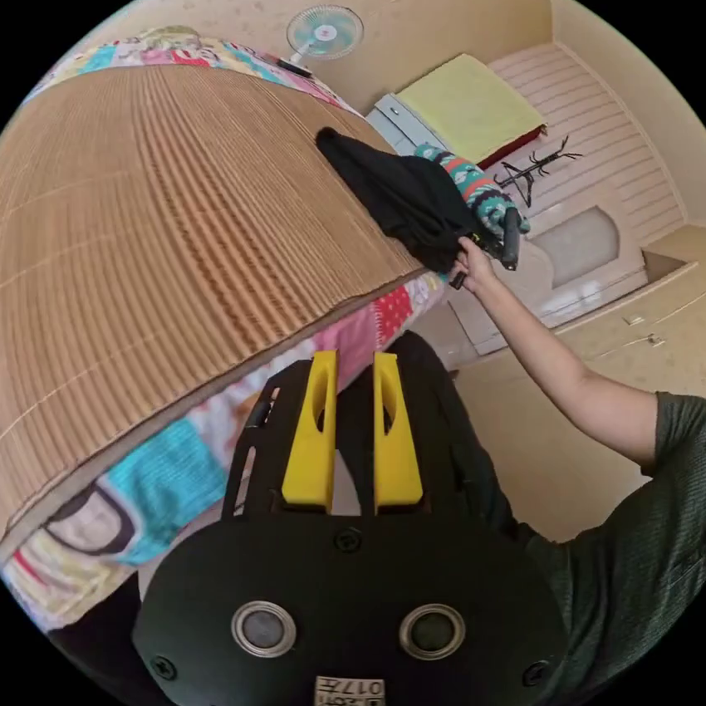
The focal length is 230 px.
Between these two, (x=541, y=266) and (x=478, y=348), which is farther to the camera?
(x=478, y=348)

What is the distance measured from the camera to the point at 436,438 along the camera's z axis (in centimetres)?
7.6

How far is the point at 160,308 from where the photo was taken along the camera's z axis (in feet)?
0.416

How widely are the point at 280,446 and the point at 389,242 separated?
16.71 inches

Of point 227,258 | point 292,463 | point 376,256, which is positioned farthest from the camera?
point 376,256

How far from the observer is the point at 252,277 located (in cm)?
18.4

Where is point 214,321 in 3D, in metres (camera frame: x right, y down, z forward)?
(-0.100, -0.023, 0.151)

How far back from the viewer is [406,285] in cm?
38.9

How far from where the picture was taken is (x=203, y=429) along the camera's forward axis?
12.5 centimetres

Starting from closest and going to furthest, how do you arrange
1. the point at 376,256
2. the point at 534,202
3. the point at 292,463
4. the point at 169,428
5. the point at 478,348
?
the point at 292,463
the point at 169,428
the point at 376,256
the point at 534,202
the point at 478,348

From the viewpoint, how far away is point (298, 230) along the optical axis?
0.794ft

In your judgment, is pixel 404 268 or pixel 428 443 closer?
pixel 428 443

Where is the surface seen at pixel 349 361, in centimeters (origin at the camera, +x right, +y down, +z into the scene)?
(-0.4, 0.9, 25.6)

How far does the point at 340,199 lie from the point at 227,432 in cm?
38.3

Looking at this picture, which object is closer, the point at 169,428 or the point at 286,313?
the point at 169,428

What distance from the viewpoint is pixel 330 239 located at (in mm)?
278

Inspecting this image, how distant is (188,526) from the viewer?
0.114 metres

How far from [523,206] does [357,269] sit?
2226 millimetres

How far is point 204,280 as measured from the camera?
0.155 m

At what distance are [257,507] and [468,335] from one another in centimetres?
267.3

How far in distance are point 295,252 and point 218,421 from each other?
0.176 meters

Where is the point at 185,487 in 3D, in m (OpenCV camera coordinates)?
(-0.105, 0.083, 0.109)

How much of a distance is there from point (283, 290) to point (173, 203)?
0.458 ft
